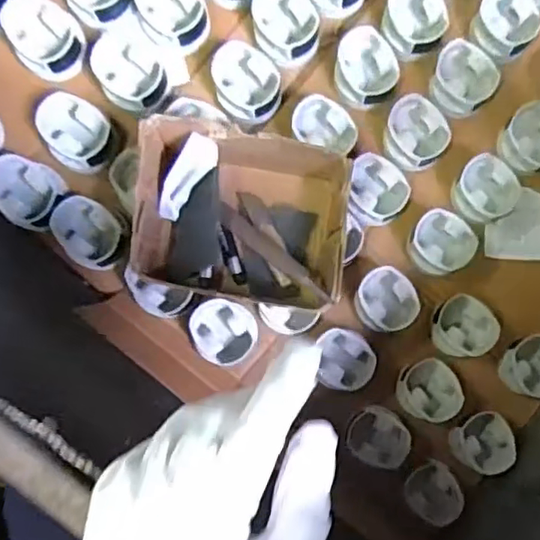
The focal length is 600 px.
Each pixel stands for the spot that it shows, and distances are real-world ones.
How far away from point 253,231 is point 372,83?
0.769 ft

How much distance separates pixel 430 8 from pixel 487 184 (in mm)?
213

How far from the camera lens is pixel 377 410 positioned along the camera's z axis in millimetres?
689

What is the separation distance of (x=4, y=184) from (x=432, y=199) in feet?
1.649

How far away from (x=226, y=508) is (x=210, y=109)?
1.915 feet

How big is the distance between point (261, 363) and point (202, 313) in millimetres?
95

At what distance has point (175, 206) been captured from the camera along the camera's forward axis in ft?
2.238

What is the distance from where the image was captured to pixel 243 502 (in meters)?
0.237

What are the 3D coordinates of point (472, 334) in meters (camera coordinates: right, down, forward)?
(0.250, 0.080, 0.708)

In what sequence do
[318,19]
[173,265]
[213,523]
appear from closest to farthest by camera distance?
1. [213,523]
2. [173,265]
3. [318,19]

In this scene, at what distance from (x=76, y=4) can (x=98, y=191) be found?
204 mm

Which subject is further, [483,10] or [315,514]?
[483,10]

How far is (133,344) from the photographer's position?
702 mm

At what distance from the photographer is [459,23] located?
78.1 centimetres

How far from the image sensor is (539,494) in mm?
566

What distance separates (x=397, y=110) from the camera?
2.406ft

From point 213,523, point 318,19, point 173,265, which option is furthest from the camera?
point 318,19

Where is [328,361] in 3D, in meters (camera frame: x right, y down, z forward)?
(0.070, 0.110, 0.697)

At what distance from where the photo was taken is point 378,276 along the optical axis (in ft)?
2.357

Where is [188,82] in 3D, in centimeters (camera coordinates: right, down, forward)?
(-9.0, -21.5, 78.5)

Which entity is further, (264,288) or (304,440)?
(264,288)

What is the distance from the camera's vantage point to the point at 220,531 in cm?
23.2
